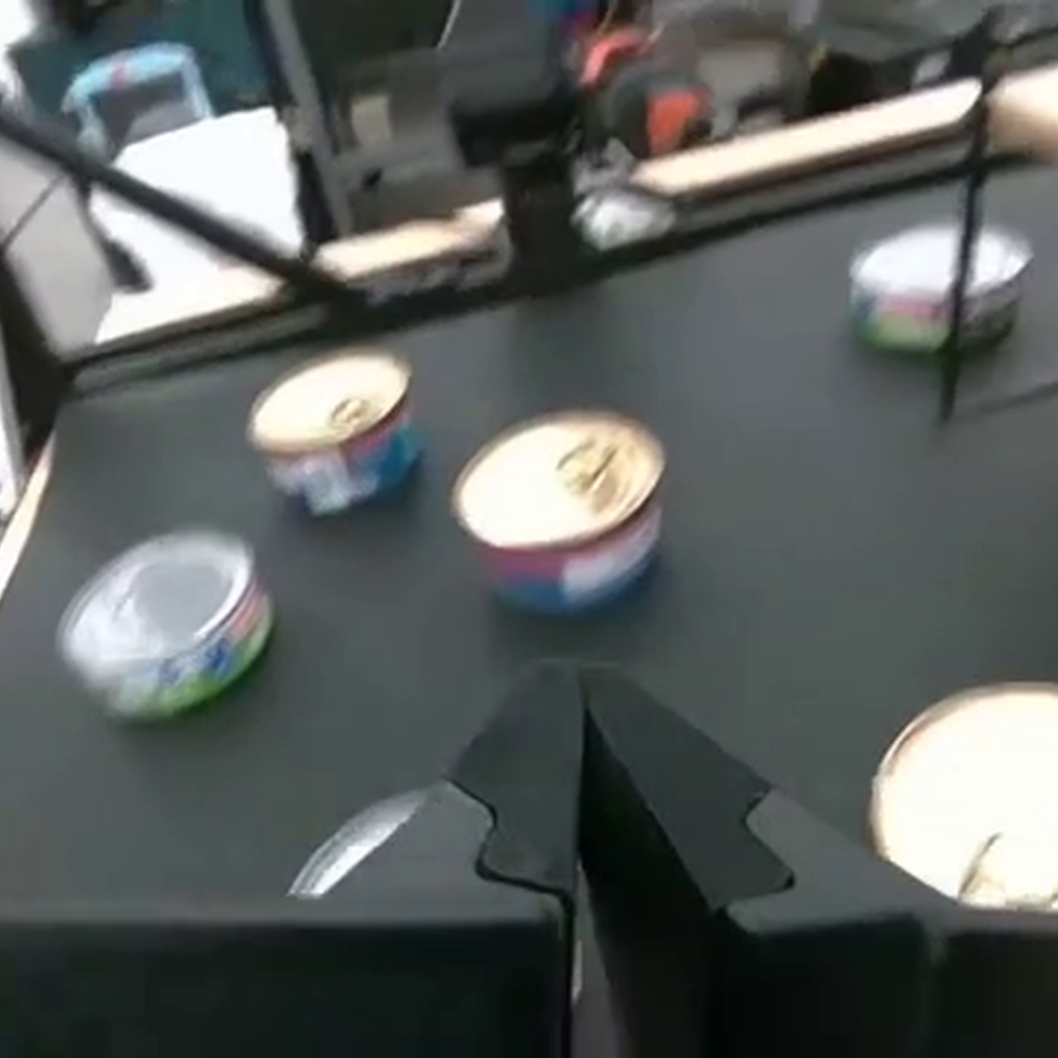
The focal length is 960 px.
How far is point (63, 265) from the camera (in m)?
3.454
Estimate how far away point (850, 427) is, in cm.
45.3
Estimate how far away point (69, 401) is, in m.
0.655
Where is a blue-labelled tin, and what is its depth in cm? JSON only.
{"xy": [333, 430], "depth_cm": 47.2}
